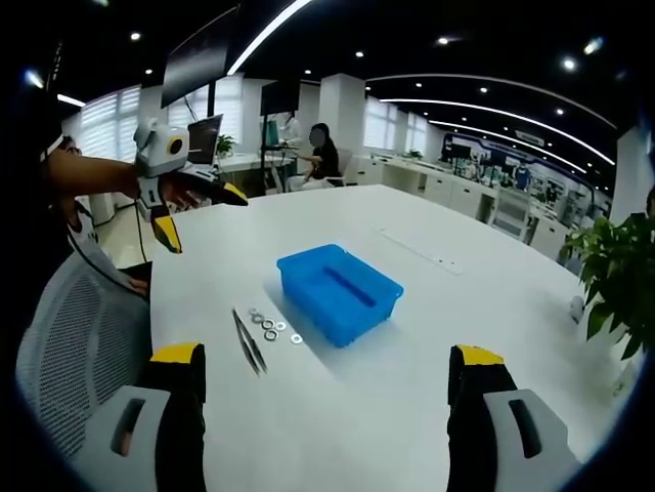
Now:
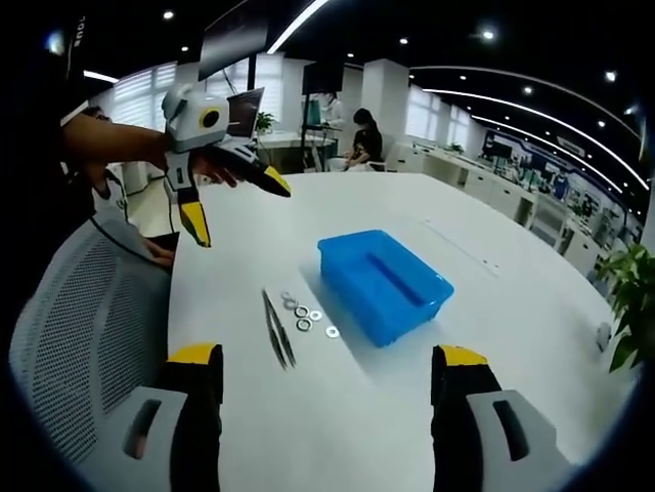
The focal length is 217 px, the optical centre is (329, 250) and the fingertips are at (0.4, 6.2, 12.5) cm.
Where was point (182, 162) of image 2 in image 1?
[153, 185]
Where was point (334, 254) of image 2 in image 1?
[292, 271]
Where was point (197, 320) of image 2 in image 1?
[175, 334]
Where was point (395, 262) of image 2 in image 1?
[350, 272]
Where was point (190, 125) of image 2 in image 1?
[159, 153]
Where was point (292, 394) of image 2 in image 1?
[265, 396]
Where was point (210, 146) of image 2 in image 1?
[175, 171]
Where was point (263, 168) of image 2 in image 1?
[223, 184]
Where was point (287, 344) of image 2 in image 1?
[258, 353]
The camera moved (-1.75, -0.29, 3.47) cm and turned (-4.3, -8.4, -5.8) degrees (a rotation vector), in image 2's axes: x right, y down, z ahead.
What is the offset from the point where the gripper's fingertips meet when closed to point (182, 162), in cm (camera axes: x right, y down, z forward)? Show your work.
Match in image 1: (153, 185)
Lens distortion: too large to triangulate
Depth by eye ≈ 19.3 cm
Right of the camera ≈ -17.0 cm
Down from the camera ≈ -10.1 cm
Offset = (right, down, depth) - fingertips = (-17.0, -10.1, 19.3) - (0.4, 6.2, 12.5) = (-17.4, -16.3, 6.8) cm
Between the fingers? no
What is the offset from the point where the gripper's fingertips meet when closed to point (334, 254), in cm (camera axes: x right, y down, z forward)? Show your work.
Match in image 1: (292, 271)
Lens distortion: small
Without the rotation = (292, 271) rotated by (4.3, 8.4, 5.8) degrees = (323, 252)
Parallax in x = 323 - 334 = -11 px
Pixels from centre = 323 - 329 = -6 px
Depth = (focal length × move right - pixels from centre × move ahead) / parallax = (217 × (-1.75) - (-6) × 3.47) / (-11) = (-379.75 - (-20.82)) / (-11) = -358.93 / (-11) = 32.6 cm
Right of the camera = (x - centre x) × depth / focal length = (334 - 329) × 32.6 / 217 = 0.8 cm
Down from the camera = (y - centre y) × depth / focal length = (254 - 250) × 32.6 / 217 = 0.6 cm
Offset = (right, down, depth) - fingertips = (0.8, 0.6, 32.6) - (0.4, 6.2, 12.5) = (0.4, -5.6, 20.1) cm
Between the fingers? no
